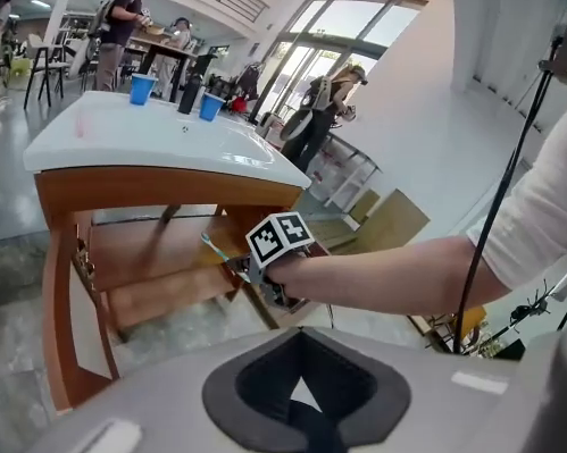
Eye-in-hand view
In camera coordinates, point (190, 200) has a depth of 30.9 centimeters.
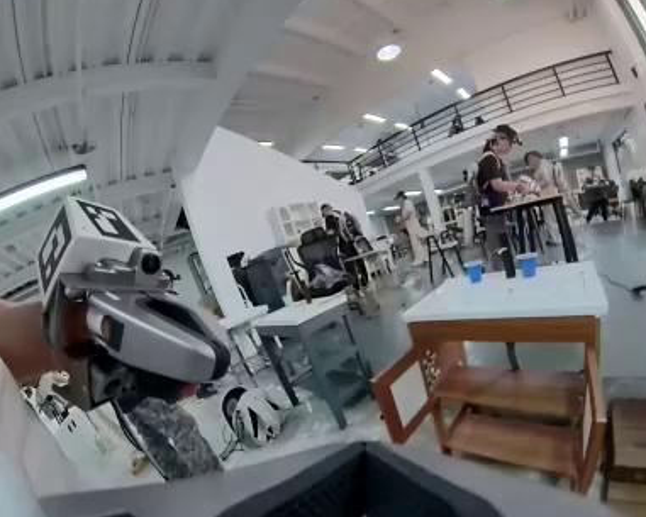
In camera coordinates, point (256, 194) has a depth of 424.8 centimeters.
